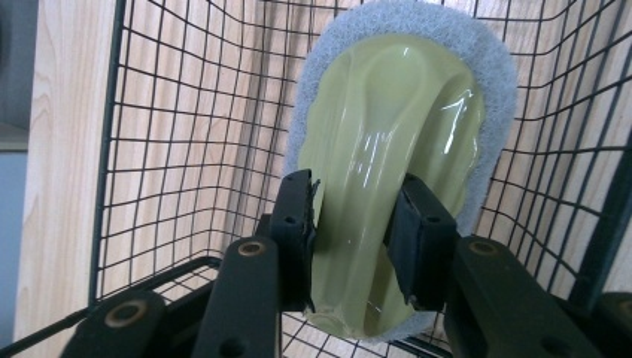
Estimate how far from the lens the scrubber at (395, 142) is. 8.4 cm.
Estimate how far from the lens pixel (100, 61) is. 22.6 cm.
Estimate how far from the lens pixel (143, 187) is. 21.5 cm.
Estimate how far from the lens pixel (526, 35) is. 13.4 cm.
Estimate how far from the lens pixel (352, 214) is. 8.6 cm.
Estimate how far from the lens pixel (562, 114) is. 13.1 cm.
